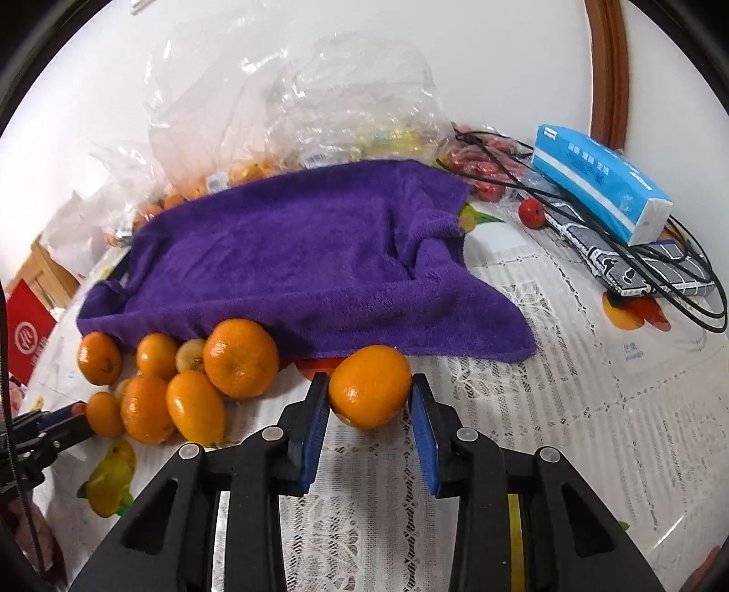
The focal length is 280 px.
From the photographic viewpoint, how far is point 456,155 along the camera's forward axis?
0.865ft

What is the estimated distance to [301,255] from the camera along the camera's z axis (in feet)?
0.711

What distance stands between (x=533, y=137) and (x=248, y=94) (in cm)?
45.6

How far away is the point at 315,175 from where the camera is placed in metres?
0.276

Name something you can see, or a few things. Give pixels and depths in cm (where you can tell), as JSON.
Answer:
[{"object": "loose red fruit", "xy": [531, 211], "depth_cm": 21.0}, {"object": "patterned case", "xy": [629, 268]}, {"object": "blue tissue pack", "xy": [602, 181]}, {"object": "red box", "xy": [28, 337]}]

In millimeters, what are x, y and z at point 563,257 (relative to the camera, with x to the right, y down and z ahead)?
(156, -43, 184)

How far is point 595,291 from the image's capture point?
152 mm

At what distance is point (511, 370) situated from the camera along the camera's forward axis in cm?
13.2

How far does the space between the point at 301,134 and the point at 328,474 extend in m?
0.326

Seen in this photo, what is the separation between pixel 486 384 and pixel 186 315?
171mm

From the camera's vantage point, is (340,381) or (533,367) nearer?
(340,381)

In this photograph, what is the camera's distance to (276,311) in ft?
0.447

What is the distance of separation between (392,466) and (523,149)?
0.385 metres

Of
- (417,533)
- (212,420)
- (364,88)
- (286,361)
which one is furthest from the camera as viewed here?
(364,88)

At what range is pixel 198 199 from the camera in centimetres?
28.9

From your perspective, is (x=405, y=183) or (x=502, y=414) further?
(x=405, y=183)

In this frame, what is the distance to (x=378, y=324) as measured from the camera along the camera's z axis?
5.41 inches

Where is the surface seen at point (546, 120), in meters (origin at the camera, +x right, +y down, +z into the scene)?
(0.313, -0.337, 0.339)
